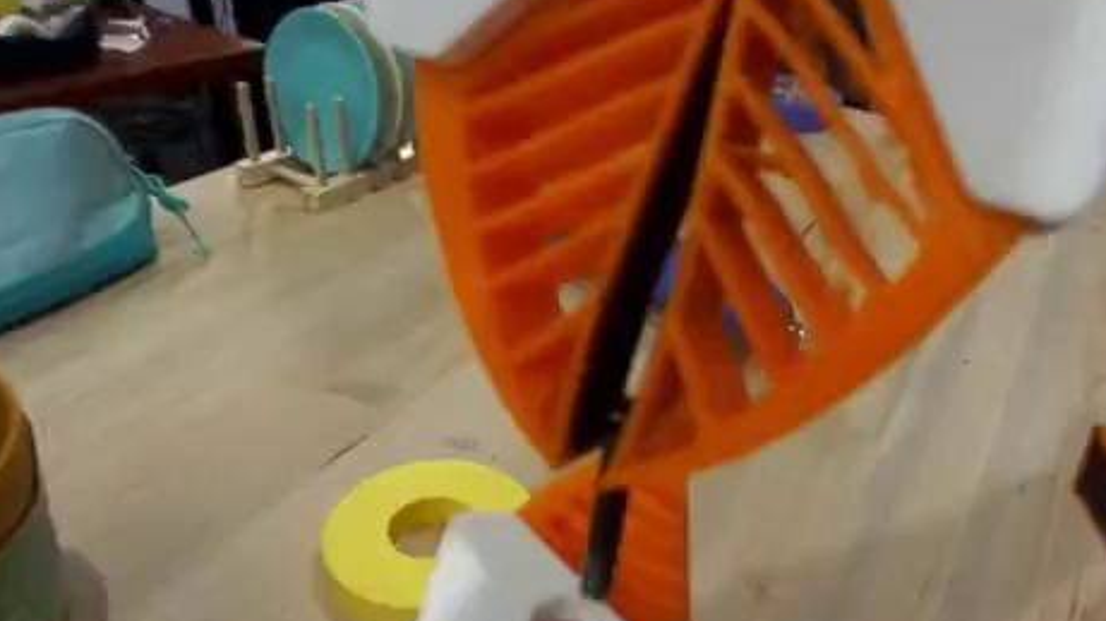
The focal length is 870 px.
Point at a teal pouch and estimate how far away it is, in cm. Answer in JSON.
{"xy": [37, 195], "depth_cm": 49.5}
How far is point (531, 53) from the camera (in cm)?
12.5
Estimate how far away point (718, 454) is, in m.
0.122
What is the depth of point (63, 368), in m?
0.464
